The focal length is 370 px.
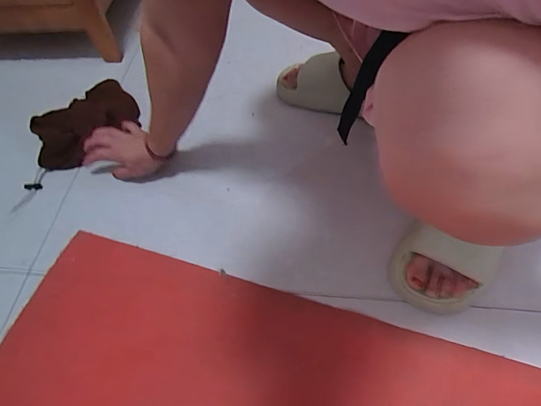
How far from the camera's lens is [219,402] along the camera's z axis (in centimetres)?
42.8

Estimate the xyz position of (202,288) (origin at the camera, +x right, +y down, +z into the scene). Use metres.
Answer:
(-0.095, 0.119, 0.512)

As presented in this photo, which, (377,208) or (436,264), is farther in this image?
(377,208)

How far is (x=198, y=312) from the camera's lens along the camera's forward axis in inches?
19.52

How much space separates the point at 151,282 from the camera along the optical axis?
0.516 meters

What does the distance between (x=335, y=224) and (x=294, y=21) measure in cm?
29.4

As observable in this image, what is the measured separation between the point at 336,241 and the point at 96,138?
417 mm

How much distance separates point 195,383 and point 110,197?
326 millimetres

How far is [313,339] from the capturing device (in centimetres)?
45.7

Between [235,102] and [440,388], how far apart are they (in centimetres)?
54.3

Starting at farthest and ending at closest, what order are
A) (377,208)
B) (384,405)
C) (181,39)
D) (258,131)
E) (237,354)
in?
(258,131), (377,208), (237,354), (384,405), (181,39)

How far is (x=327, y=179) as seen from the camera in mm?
613

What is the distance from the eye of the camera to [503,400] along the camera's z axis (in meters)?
0.409

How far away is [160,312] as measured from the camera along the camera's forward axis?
1.632 feet

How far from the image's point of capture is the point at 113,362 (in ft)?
1.526

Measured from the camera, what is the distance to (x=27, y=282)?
53.3 centimetres

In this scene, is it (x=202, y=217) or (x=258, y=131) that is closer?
(x=202, y=217)

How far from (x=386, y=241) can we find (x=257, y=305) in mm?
206

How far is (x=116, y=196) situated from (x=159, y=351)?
0.265m

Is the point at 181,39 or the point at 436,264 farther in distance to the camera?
the point at 436,264

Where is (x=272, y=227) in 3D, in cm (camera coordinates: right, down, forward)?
(0.3, 3.8, 58.0)

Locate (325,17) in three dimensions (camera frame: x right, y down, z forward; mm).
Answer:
(66, -223, 441)

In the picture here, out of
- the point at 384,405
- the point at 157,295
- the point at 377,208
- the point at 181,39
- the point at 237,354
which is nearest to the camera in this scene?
the point at 181,39
